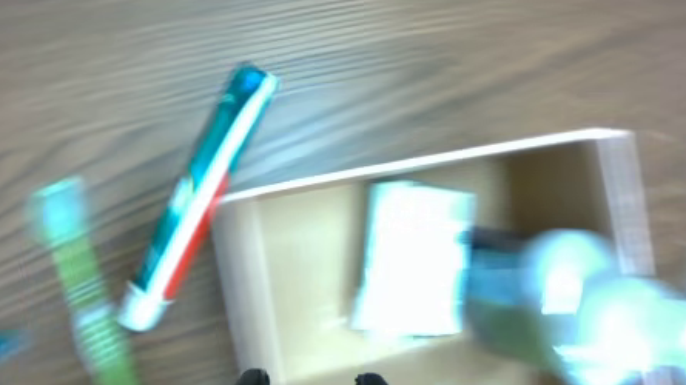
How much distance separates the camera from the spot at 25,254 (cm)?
27 centimeters

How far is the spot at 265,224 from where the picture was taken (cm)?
30 centimeters

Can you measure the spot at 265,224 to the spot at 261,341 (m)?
0.07 meters

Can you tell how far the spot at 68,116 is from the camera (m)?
0.28 meters

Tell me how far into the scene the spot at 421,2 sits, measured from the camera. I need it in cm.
34 centimeters

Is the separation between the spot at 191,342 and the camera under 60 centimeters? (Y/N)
Y

